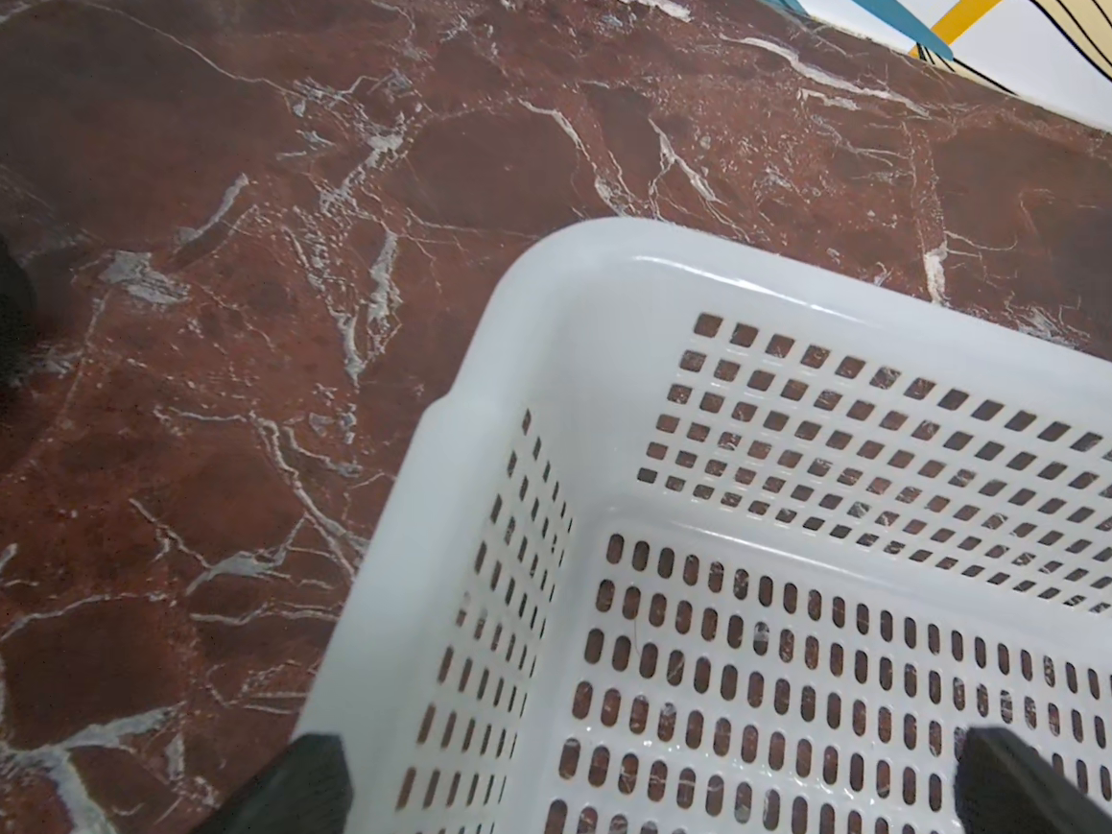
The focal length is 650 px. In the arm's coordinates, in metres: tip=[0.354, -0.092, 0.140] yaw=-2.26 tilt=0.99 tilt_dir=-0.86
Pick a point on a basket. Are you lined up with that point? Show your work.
Basket: pixel (629, 267)
Going straight down, the gripper lands at: (551, 760)
Error right in the image ≈ 0.000 m
Error up in the image ≈ 0.101 m
Image right, in the arm's axes = (cos(yaw), sin(yaw)) = (cos(-2.26), sin(-2.26)) = (-0.636, -0.772)
Image up, in the arm's axes = (-sin(yaw), cos(yaw)) = (0.772, -0.636)
Move = error right * image right + error up * image up = 0.000 * (-0.636, -0.772) + 0.101 * (0.772, -0.636) = (0.078, -0.064) m
Goal = tip + move = (0.354, -0.092) + (0.078, -0.064) = (0.432, -0.156) m
Length of the move = sqrt(0.078^2 + (-0.064)^2) = 0.101 m
Lined up (within 0.02 m)? 0.101 >= 0.02, so no
